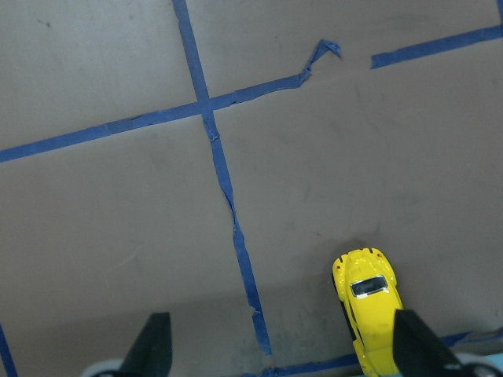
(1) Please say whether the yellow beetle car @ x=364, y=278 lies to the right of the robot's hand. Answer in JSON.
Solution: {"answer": true}
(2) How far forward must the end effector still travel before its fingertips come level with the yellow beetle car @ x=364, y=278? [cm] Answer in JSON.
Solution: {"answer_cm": 11.6}
